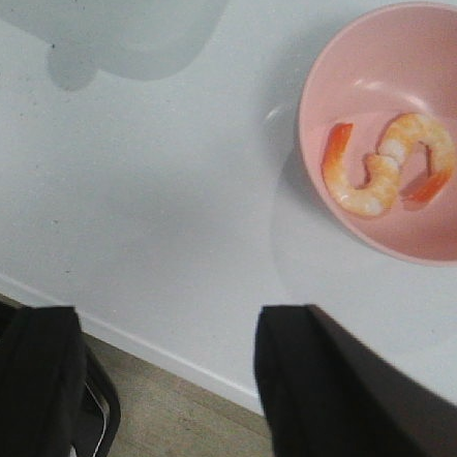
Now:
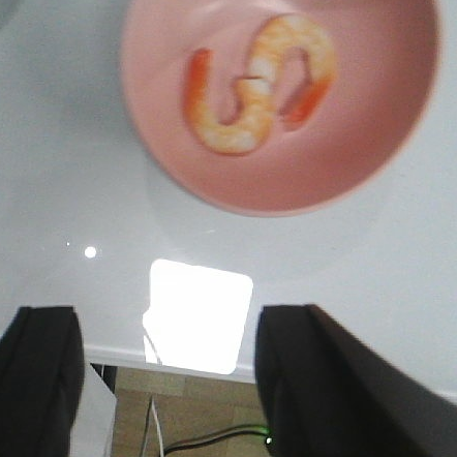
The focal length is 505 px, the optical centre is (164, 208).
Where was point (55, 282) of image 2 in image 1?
[165, 292]
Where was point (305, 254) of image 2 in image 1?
[397, 330]
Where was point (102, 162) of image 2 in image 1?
[232, 198]
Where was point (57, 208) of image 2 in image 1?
[184, 226]
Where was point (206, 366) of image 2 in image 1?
hidden
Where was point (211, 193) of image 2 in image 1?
[349, 230]
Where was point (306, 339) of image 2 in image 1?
on the gripper
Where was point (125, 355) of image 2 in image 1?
[212, 380]
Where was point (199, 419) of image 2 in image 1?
out of view
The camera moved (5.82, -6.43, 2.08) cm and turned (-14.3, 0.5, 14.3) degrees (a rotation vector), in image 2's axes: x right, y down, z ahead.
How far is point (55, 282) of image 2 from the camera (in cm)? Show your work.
In image 1: (165, 292)
Lens distortion: small
Corrected for the turn = (165, 292) rotated by (14.3, -0.5, -14.3) degrees = (166, 164)
Shift in y = 164 - 282 = -118 px
Pixels from centre = 164 - 208 = -44 px
Depth = (focal length * move down - pixels from centre * move ahead) / shift = (505 * (-6.43) - (-44) * 2.08) / (-118) = (-3247.15 - (-91.52)) / (-118) = -3155.63 / (-118) = 26.7 cm
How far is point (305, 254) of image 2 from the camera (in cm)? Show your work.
In image 1: (397, 330)
Lens distortion: small
Corrected for the turn = (397, 330) rotated by (14.3, -0.5, -14.3) degrees = (395, 144)
Shift in y = 144 - 254 = -110 px
Pixels from centre = 144 - 208 = -64 px
Depth = (focal length * move down - pixels from centre * move ahead) / shift = (505 * (-6.43) - (-64) * 2.08) / (-110) = (-3247.15 - (-133.12)) / (-110) = -3114.03 / (-110) = 28.3 cm
